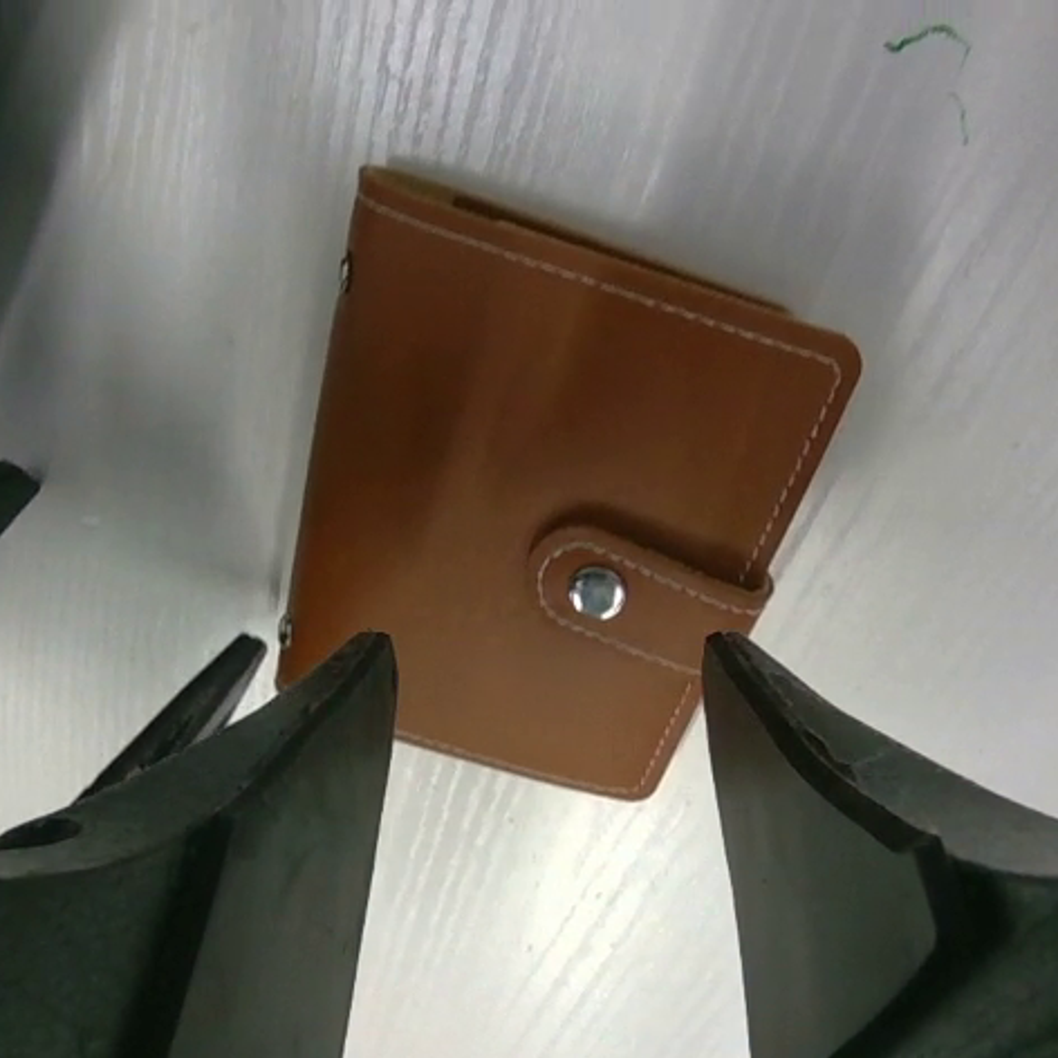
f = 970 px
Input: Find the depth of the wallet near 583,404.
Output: Approximately 6.0 in.
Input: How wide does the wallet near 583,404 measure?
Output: Approximately 3.2 in.
